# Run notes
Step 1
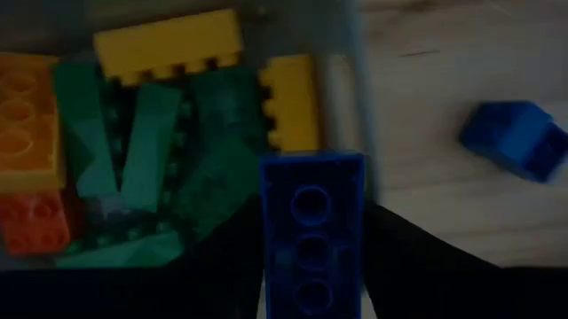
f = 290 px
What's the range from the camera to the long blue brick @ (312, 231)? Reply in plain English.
Judging by eye, the long blue brick @ (312, 231) is 8.7 cm from the camera.

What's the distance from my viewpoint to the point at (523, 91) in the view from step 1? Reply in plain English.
The distance between the lens and the point at (523, 91) in the view from step 1 is 18.9 cm.

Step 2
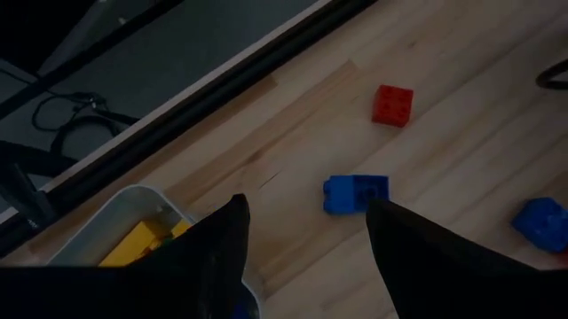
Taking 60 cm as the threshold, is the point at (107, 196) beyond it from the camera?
no

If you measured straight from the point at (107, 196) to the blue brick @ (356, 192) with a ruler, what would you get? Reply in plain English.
A straight line from the point at (107, 196) to the blue brick @ (356, 192) would be 24.2 cm long.

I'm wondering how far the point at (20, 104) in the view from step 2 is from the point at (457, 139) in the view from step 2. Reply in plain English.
The straight-line distance between the point at (457, 139) in the view from step 2 and the point at (20, 104) in the view from step 2 is 172.8 cm.

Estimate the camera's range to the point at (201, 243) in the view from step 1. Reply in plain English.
The point at (201, 243) in the view from step 1 lies at roughly 6.9 cm from the camera.

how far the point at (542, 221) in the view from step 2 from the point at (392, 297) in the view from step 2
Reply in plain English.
The point at (392, 297) in the view from step 2 lies at a distance from the point at (542, 221) in the view from step 2 of about 23.3 cm.

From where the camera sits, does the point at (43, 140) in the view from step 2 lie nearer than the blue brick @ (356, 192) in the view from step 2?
no

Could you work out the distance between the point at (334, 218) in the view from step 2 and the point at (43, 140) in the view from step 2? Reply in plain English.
The direct distance between the point at (334, 218) in the view from step 2 and the point at (43, 140) in the view from step 2 works out to 148.9 cm.

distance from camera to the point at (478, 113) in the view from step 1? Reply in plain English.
The point at (478, 113) in the view from step 1 sits 18.7 cm from the camera.

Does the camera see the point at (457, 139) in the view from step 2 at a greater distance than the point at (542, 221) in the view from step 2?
yes

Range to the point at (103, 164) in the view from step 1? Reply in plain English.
The distance from the camera to the point at (103, 164) in the view from step 1 is 13.7 cm.

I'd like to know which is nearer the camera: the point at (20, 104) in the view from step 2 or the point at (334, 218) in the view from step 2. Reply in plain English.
From the camera's viewpoint, the closer of the point at (20, 104) in the view from step 2 and the point at (334, 218) in the view from step 2 is the point at (334, 218) in the view from step 2.

